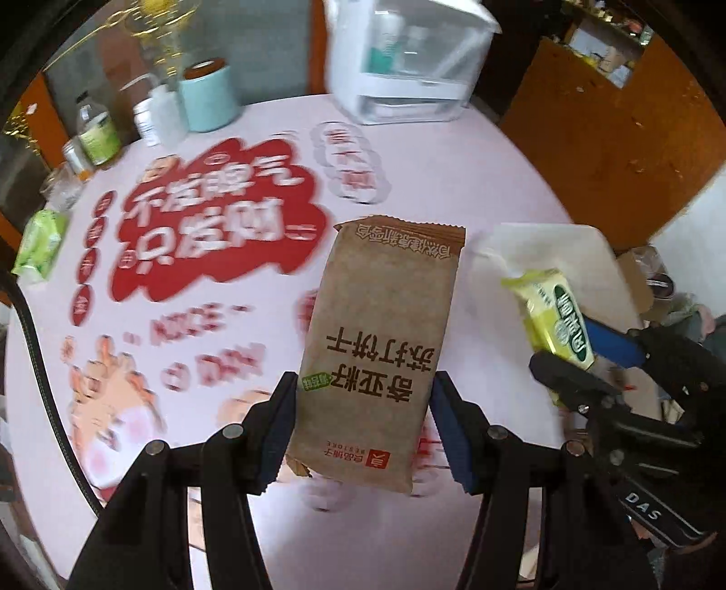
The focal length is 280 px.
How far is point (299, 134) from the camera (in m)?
0.407
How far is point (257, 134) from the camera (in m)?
0.400
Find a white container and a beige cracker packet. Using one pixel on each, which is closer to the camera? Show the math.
White container: at (407, 70), depth ~ 33.9 cm
Beige cracker packet: at (374, 339), depth ~ 11.6 cm
Depths: 11.6 < 33.9
Closer: beige cracker packet
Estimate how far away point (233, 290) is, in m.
0.286
